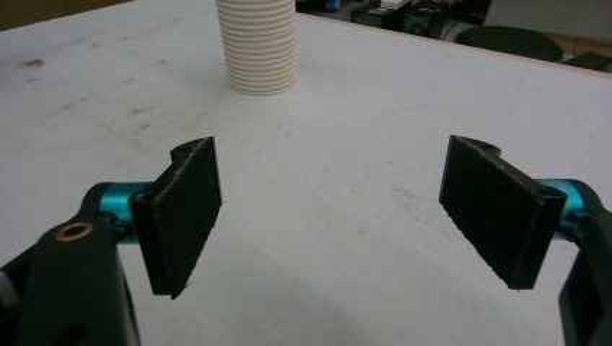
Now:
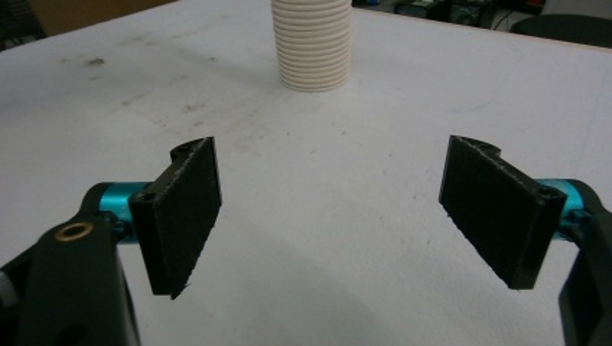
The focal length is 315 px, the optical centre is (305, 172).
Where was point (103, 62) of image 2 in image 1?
[42, 64]
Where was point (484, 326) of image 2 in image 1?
[405, 303]
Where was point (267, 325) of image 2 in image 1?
[207, 316]
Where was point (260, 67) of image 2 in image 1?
[211, 70]
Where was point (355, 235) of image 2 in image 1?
[295, 229]
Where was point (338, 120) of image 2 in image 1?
[284, 122]
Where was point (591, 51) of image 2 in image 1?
[510, 60]
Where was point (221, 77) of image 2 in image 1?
[170, 80]
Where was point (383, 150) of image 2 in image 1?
[325, 149]
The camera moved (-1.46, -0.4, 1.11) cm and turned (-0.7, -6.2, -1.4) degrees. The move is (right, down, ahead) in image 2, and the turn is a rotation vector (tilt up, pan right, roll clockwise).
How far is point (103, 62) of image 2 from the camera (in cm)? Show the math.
In image 1: (42, 64)
Lens distortion: small
Without the rotation = (42, 64) rotated by (0.7, 6.2, 1.4) degrees = (97, 63)
Disparity in x = 97 - 103 = -6 px, too small to triangulate
Depth by eye: about 39.3 cm
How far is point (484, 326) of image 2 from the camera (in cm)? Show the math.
In image 1: (405, 303)
Lens distortion: small
Without the rotation = (405, 303) rotated by (0.7, 6.2, 1.4) degrees = (440, 307)
Disparity in x = 440 - 484 = -44 px
Pixels from centre = 440 - 305 = 135 px
Depth = (focal length * move right - pixels from centre * move ahead) / disparity = (315 * (-1.46) - 135 * 1.11) / (-44) = (-459.9 - 149.85) / (-44) = -609.75 / (-44) = 13.9 cm
